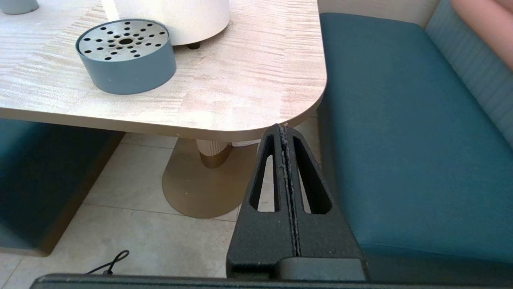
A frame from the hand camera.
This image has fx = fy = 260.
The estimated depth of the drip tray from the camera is 0.330 m.
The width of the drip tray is 0.114 m.
